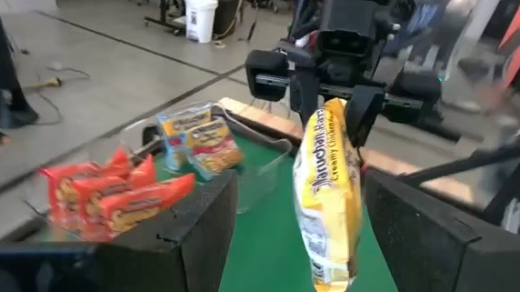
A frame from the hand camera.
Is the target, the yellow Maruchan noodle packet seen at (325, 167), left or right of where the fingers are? right
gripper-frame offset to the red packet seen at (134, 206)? left by 0.210 meters, down by 0.184 meters, forward by 0.254 meters
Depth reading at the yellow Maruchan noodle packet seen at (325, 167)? around 0.151 meters
